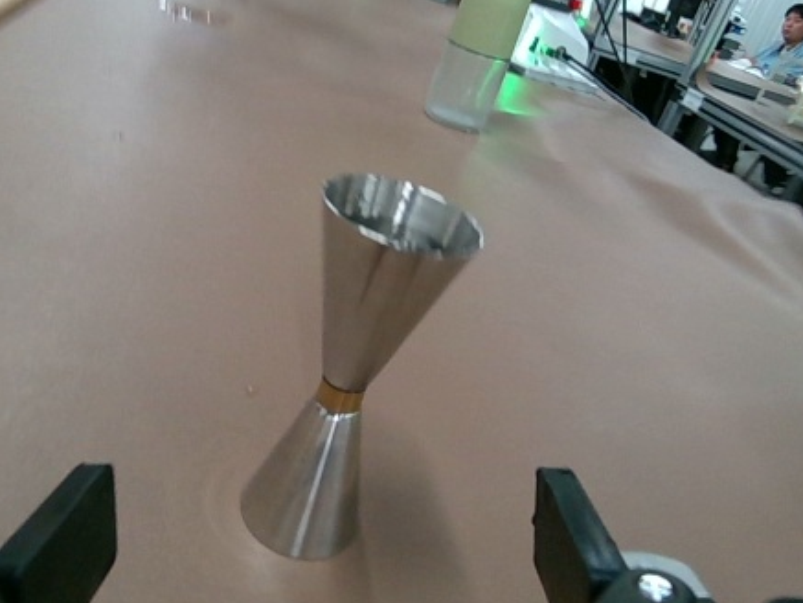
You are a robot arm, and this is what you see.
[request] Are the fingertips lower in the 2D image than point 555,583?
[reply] no
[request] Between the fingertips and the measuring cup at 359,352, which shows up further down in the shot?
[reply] the fingertips
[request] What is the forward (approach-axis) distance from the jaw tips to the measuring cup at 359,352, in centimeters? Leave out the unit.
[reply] 6
